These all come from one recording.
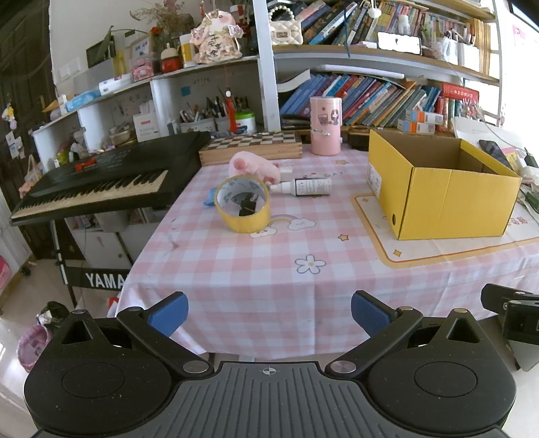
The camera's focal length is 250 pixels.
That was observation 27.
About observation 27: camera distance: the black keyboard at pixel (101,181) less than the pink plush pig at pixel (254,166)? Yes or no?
No.

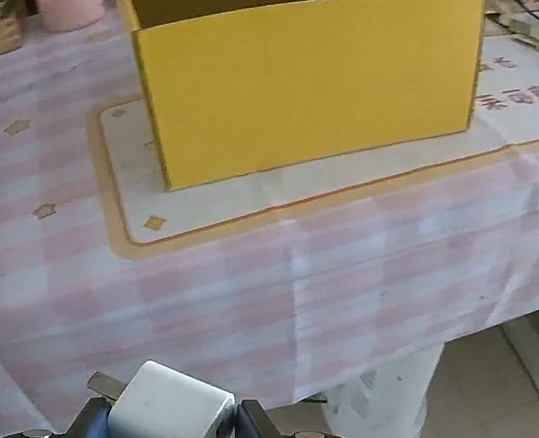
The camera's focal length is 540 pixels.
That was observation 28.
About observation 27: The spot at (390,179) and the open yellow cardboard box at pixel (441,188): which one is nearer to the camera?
The open yellow cardboard box at pixel (441,188).

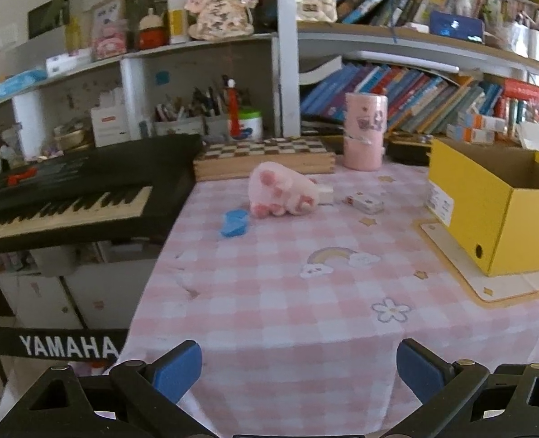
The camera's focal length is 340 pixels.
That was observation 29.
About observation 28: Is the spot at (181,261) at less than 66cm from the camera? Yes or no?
Yes.

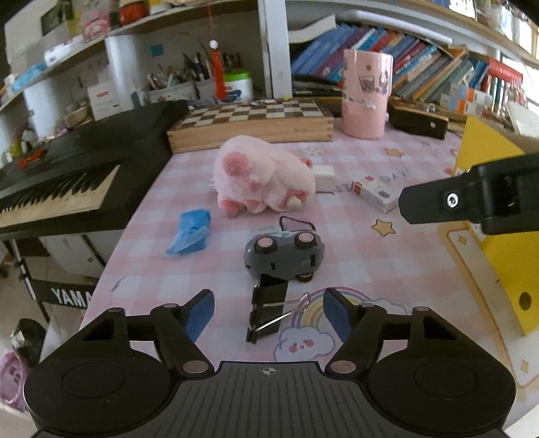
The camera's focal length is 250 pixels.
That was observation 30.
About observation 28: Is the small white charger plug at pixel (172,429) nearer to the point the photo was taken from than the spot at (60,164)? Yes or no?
Yes.

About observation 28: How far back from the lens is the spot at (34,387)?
33.2cm.

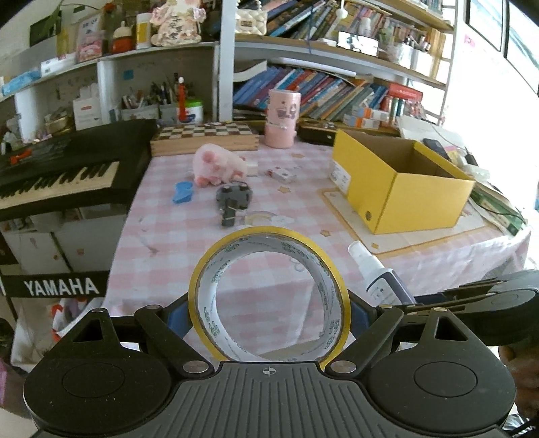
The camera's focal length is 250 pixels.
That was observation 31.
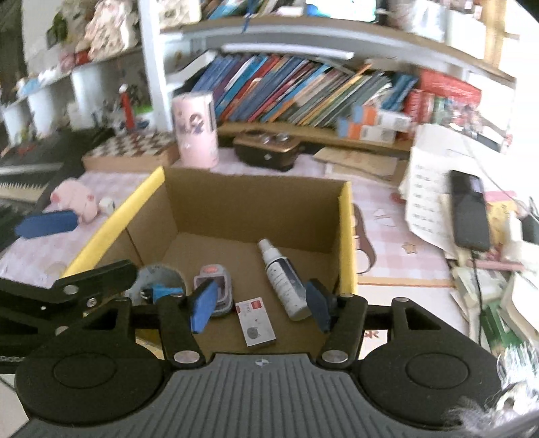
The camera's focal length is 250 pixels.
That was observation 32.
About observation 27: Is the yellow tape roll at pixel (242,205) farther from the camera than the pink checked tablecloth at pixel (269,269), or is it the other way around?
The yellow tape roll.

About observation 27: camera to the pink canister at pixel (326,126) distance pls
61.3cm.

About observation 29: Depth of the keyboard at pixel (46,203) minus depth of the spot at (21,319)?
-45.3cm.

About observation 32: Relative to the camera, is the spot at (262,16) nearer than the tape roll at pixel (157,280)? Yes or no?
No.

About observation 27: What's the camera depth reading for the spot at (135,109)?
96.0cm.

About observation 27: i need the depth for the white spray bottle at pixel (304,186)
45.8cm.

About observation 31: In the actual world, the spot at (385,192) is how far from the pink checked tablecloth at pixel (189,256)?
30.4cm.

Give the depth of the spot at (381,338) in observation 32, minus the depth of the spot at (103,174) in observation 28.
-14.1cm.

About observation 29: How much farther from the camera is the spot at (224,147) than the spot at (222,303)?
40.1cm.

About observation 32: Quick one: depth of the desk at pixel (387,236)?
36.0cm.

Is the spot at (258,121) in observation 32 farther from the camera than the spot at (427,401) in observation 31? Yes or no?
Yes.

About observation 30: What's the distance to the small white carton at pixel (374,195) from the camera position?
25.9cm.

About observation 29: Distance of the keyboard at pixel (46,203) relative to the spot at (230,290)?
54.6cm.

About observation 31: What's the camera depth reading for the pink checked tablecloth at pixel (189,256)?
32.8cm.

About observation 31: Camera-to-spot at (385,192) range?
35.9cm.

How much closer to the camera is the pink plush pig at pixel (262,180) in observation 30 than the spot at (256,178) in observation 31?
28.7cm.

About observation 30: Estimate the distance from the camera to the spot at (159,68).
58.8cm.

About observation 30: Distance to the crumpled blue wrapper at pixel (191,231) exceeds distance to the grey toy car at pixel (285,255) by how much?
4.4cm.

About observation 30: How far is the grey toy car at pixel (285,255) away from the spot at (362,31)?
59.0cm.

